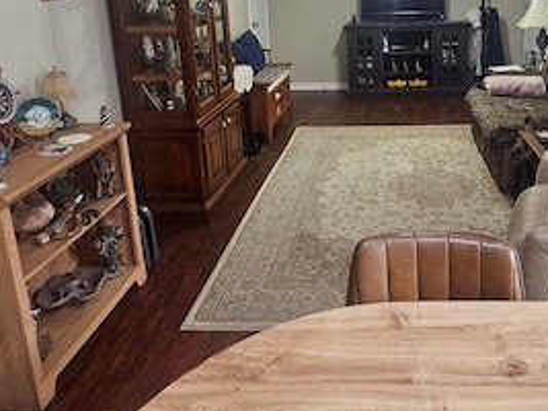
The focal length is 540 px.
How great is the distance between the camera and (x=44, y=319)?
2534mm

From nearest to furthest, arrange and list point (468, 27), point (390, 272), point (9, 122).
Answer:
point (390, 272) → point (9, 122) → point (468, 27)

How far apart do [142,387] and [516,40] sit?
569cm

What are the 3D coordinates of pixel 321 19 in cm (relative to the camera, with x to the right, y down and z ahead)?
(61, -235, 647)

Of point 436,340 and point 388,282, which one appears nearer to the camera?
point 436,340

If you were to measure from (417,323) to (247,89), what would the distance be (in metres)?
3.57

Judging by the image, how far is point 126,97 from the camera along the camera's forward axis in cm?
335

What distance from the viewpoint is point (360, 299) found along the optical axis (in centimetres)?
136

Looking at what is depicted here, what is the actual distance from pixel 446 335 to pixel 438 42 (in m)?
5.56

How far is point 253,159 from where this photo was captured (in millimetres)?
4503

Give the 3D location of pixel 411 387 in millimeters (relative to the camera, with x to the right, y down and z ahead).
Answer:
(250, 308, 975)

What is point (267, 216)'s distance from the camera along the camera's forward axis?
11.3 ft

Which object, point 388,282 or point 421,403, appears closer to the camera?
point 421,403

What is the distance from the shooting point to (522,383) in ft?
3.10

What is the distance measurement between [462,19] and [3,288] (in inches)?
222

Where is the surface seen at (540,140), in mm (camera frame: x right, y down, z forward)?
(1500, -356, 2770)

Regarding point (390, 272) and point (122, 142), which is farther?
point (122, 142)

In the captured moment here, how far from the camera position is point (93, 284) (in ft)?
8.60

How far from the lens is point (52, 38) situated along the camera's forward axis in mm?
2692

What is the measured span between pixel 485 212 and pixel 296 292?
132 centimetres

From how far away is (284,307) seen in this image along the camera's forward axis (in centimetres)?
260

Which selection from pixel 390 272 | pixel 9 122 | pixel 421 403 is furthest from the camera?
pixel 9 122

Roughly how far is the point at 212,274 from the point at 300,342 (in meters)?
1.84
